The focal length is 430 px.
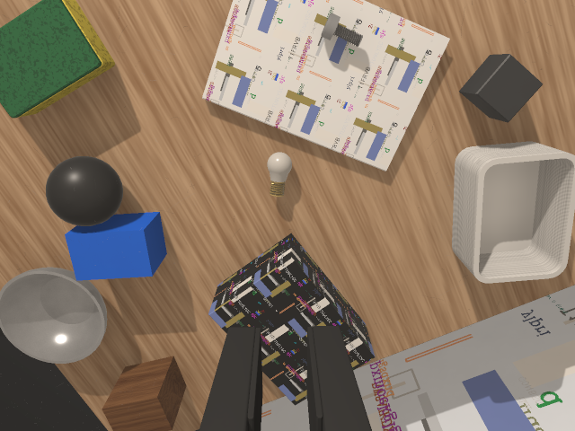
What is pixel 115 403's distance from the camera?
422mm

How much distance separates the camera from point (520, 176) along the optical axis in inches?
15.76

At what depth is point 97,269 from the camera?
0.385 metres

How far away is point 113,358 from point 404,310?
322 millimetres

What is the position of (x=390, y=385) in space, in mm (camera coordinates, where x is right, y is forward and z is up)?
(171, 714, -283)

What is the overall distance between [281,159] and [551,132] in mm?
246

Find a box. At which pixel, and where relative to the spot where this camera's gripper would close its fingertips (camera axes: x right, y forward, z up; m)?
[286, 312], offset (0.000, 0.267, -0.046)

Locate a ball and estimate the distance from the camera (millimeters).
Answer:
(84, 190), 350 millimeters

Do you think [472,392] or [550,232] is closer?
[550,232]

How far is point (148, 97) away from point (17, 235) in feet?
0.645

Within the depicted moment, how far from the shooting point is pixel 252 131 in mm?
391

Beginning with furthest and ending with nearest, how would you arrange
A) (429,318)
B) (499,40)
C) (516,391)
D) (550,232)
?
(516,391), (429,318), (550,232), (499,40)

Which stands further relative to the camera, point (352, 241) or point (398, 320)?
point (398, 320)

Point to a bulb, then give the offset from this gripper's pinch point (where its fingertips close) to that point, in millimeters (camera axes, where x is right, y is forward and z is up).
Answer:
[278, 172], offset (-7, 261, 79)

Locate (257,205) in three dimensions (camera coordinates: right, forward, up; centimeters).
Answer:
(-2.9, 41.4, 1.0)

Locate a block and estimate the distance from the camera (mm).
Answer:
(118, 247), 377 mm

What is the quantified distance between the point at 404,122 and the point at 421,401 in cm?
47.3

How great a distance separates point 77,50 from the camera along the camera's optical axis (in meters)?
0.336

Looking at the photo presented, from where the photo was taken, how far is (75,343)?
447 mm

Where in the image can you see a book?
(325, 74)

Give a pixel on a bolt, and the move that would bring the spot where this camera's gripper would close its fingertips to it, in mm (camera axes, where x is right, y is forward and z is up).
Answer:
(340, 30), offset (43, 220, 187)

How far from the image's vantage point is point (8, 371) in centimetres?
144.4

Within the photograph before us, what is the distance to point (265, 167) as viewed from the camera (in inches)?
15.83
